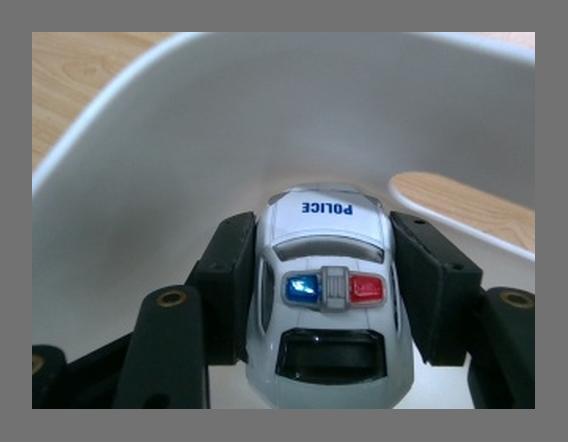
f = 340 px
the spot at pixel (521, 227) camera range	7.3 inches
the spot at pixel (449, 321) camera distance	3.0 inches
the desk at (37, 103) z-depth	9.8 inches
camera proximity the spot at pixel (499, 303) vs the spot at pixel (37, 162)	the spot at pixel (499, 303)
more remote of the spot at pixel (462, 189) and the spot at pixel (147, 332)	the spot at pixel (462, 189)
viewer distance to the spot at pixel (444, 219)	7.6 inches
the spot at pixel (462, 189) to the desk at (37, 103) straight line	11.6 inches
